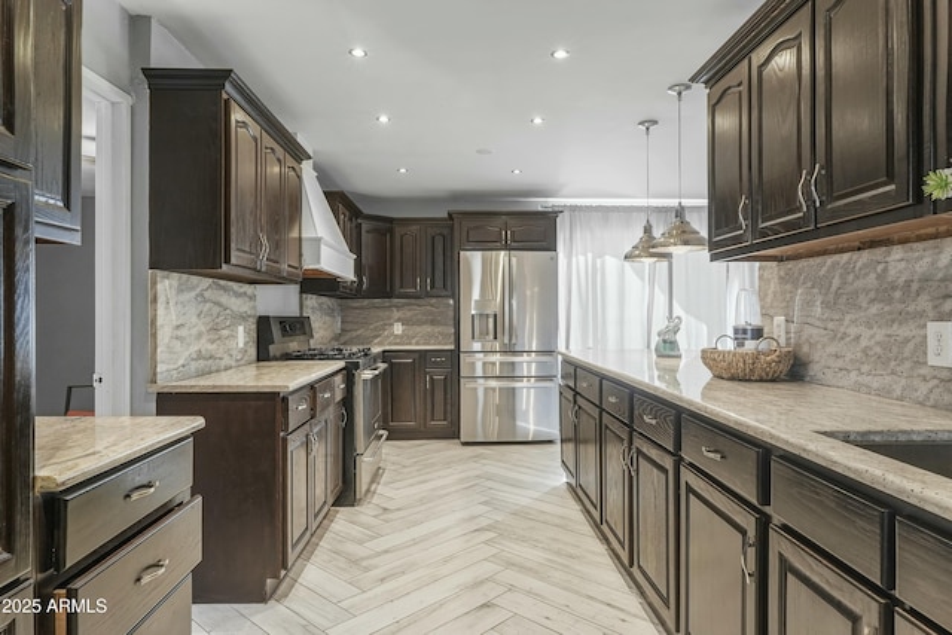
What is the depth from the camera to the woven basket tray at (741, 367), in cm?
216.8
